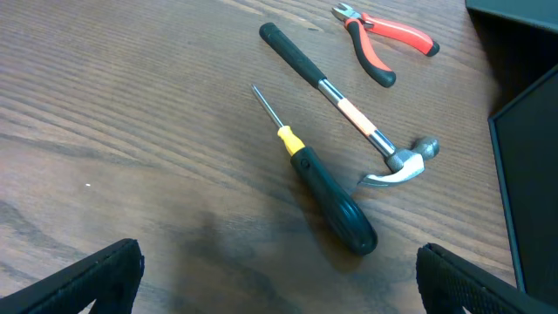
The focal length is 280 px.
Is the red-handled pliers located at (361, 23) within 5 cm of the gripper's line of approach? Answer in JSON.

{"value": false}

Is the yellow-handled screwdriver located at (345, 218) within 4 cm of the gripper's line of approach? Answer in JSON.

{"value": false}

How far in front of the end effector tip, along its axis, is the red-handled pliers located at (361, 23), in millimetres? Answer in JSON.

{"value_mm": 234}

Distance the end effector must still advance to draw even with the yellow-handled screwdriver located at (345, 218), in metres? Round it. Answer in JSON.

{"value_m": 0.07}

